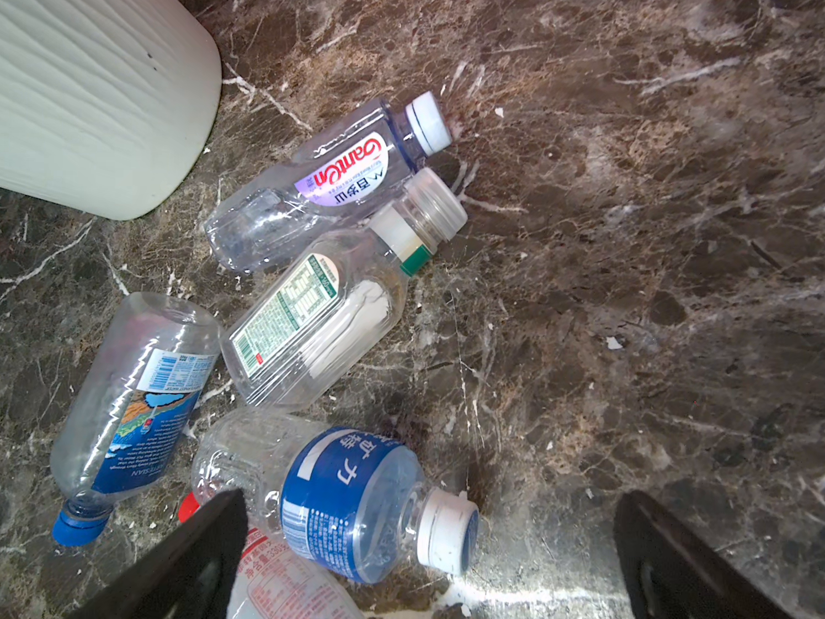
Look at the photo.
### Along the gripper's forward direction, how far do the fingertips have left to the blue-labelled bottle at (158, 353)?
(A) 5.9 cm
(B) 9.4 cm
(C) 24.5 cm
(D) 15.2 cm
D

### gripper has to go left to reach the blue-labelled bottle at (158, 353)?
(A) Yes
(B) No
A

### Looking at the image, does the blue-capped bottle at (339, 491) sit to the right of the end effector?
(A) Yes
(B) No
B

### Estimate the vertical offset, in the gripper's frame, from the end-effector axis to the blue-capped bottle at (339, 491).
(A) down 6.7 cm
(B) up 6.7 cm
A

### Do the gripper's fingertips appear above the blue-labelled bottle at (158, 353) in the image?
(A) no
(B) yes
A

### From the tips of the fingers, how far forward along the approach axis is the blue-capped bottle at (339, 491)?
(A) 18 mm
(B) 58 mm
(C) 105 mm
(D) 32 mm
B

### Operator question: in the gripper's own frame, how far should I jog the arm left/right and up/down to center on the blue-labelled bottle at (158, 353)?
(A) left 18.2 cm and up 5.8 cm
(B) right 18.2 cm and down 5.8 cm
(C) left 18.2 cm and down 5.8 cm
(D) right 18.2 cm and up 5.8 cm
C

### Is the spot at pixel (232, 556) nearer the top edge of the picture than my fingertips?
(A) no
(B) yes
A

